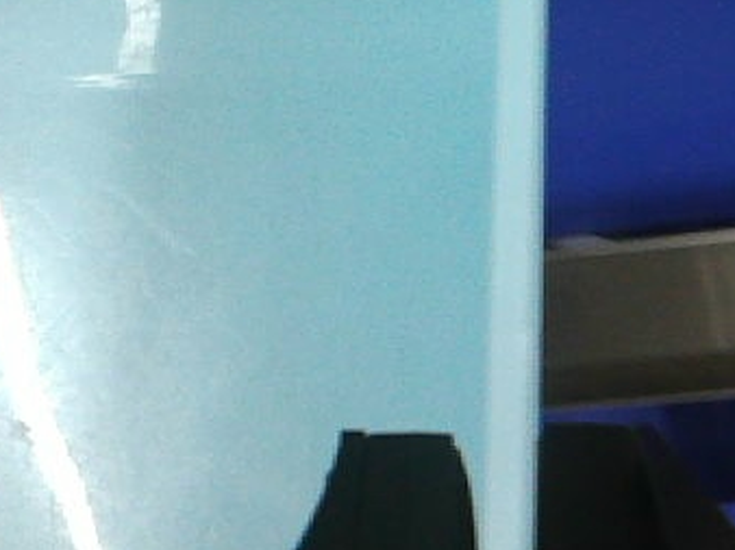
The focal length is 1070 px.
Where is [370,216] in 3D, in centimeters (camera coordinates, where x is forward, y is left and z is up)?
(19.9, -0.1, 1.1)

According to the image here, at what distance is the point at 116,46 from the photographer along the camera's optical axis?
21.6 centimetres

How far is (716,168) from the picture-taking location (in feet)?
1.290

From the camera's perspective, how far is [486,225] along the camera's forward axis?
213 mm

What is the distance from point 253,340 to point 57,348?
0.035 meters

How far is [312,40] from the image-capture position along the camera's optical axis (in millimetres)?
213

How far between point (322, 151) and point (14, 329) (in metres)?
0.064

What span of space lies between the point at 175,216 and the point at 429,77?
0.184ft

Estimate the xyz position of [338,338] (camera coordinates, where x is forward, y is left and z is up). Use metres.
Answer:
(0.196, 0.005, -0.011)

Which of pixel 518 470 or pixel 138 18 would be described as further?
pixel 138 18

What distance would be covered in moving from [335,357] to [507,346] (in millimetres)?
85

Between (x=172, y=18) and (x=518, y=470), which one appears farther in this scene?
(x=172, y=18)

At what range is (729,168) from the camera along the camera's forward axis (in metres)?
0.393

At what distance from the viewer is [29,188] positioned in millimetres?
211

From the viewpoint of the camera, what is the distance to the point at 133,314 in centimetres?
20.0

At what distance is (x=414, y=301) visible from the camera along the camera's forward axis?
0.654ft

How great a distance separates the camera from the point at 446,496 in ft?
0.304

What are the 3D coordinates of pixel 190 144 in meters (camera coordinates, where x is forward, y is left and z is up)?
(0.209, 0.034, 0.025)

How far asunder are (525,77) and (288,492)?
0.312 ft

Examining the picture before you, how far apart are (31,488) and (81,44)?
0.277ft
